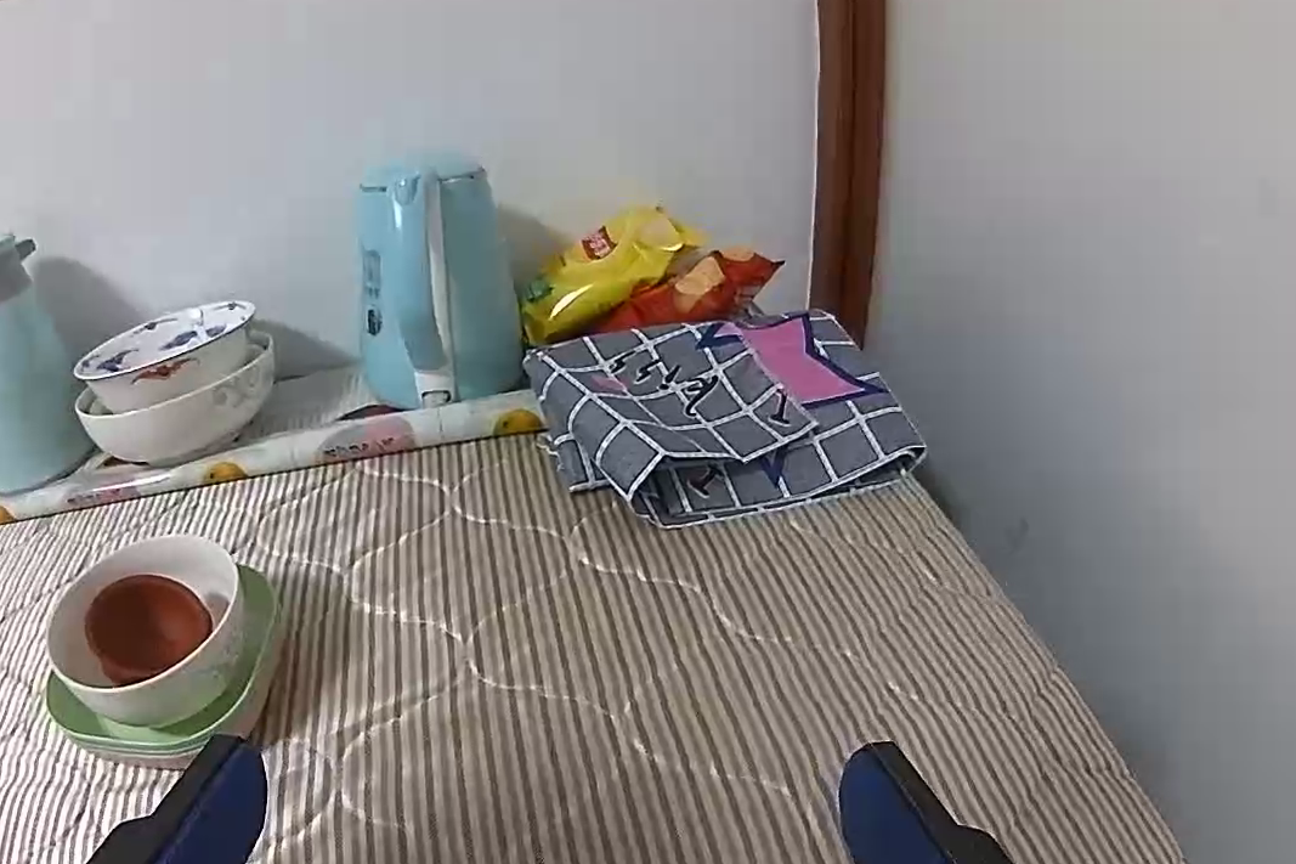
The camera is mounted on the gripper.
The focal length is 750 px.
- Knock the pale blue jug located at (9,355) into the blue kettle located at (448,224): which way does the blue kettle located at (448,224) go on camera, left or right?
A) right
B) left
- A) right
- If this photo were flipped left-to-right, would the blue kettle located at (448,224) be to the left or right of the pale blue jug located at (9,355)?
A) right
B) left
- B) left
